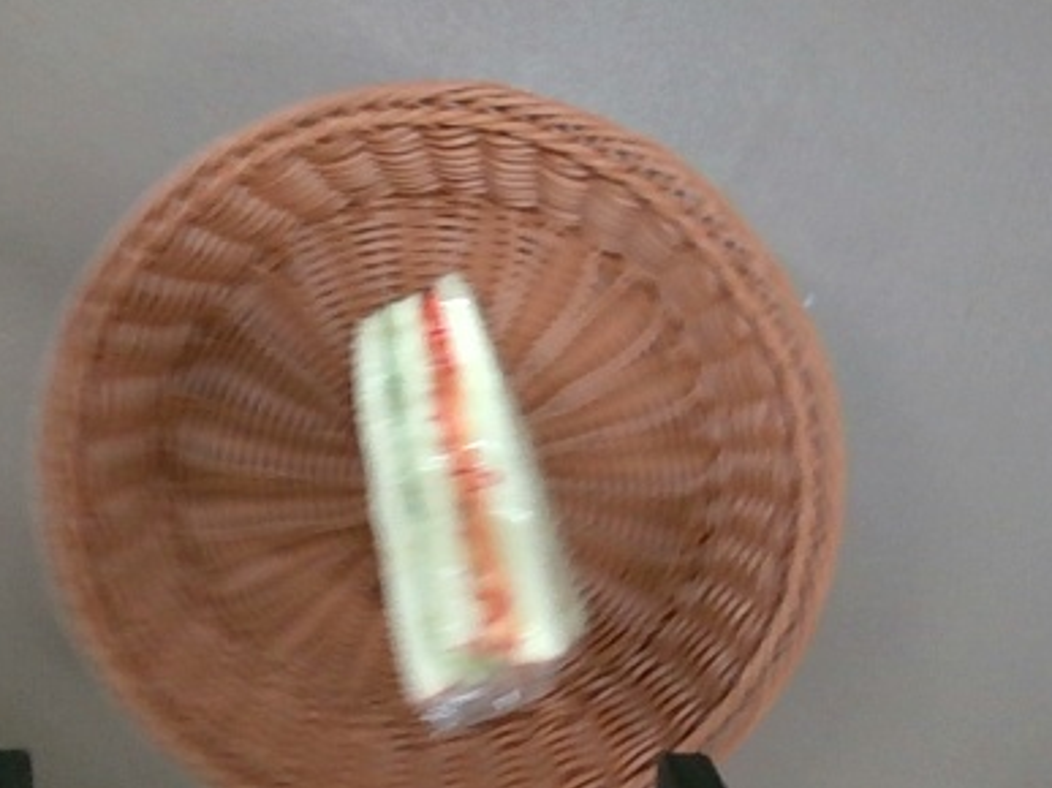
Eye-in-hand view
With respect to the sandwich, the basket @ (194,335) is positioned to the left in the frame.
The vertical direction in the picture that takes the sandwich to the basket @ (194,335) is up.
